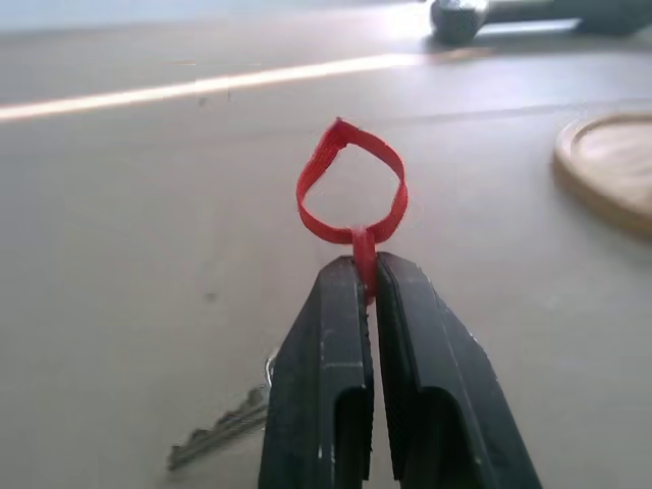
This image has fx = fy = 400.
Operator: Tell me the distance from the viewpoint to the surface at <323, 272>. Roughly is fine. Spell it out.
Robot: eight centimetres
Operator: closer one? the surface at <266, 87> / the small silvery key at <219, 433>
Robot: the small silvery key at <219, 433>
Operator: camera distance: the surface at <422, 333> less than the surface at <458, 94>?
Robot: yes
